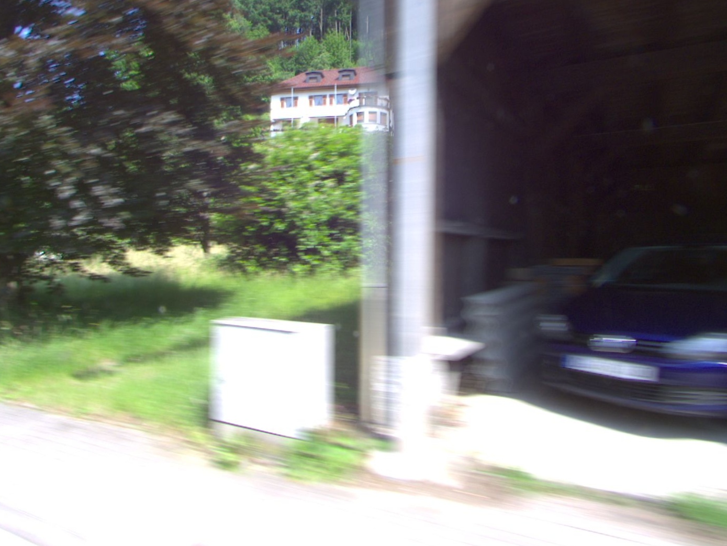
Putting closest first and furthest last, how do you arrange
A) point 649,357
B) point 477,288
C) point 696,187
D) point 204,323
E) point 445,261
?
point 649,357, point 445,261, point 477,288, point 204,323, point 696,187

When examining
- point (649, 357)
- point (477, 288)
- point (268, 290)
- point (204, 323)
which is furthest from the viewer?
point (268, 290)

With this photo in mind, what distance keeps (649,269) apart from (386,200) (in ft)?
12.2

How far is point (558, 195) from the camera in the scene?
11.7m

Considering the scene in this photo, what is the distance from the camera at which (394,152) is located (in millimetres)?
4001

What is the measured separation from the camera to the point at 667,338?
394 cm

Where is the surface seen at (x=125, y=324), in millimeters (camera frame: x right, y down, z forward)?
(-4380, 898, 9115)

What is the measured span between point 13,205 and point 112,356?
98.6 inches

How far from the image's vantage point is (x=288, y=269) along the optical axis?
15962 mm

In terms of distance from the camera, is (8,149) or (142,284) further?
(142,284)

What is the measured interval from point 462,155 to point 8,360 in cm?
627

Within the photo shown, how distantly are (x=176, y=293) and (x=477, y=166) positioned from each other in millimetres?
9292

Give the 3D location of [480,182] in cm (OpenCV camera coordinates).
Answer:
(133, -100, 606)

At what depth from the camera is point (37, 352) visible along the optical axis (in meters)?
6.56

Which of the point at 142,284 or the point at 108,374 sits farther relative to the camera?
the point at 142,284

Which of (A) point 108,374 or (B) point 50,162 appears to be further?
(B) point 50,162

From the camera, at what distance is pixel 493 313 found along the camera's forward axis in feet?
16.6

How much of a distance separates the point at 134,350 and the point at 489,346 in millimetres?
5227

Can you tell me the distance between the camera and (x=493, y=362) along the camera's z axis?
5024 mm

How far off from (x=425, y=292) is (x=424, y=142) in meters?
1.08

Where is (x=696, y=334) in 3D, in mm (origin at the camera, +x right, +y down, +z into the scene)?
(2373, 424, 3891)

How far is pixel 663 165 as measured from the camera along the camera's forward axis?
15132 millimetres

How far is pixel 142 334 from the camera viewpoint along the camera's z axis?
8.44 m
